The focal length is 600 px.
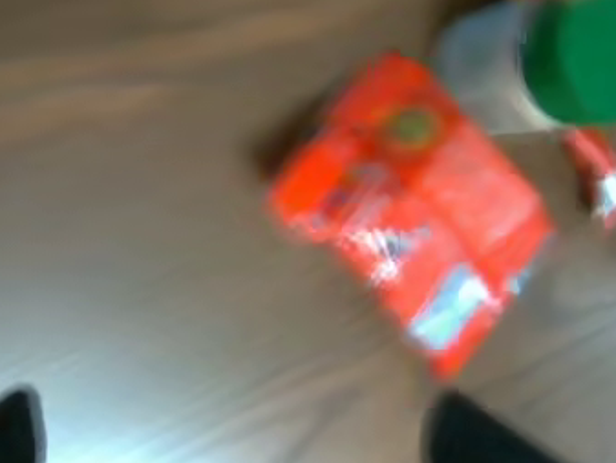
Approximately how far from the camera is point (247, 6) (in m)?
0.28

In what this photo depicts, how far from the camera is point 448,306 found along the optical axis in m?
0.31

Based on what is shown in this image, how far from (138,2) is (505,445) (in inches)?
9.55

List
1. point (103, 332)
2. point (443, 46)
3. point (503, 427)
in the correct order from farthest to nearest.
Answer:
point (443, 46)
point (103, 332)
point (503, 427)

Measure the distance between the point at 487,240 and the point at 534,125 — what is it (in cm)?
5.9

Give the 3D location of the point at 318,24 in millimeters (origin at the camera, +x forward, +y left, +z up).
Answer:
(302, -5, 105)

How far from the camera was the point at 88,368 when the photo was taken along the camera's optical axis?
0.26m

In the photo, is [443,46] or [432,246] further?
[443,46]

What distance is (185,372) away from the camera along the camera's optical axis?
280mm

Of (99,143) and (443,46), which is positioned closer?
(99,143)

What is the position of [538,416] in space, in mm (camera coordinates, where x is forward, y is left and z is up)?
(395, -142, -115)

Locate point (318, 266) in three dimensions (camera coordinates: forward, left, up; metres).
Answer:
(0.312, -0.005, -0.018)

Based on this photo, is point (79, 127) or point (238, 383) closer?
point (79, 127)

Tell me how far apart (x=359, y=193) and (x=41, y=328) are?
154mm

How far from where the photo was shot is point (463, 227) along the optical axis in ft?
0.99

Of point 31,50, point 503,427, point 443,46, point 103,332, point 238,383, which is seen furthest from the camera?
point 443,46

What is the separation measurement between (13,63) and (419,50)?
211 millimetres

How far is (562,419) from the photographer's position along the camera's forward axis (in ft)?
1.33

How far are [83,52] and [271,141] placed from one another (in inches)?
3.87

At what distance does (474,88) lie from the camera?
0.995 feet

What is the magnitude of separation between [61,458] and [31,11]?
0.20 m

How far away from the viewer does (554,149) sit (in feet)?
1.27

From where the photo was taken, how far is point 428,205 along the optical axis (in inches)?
11.42
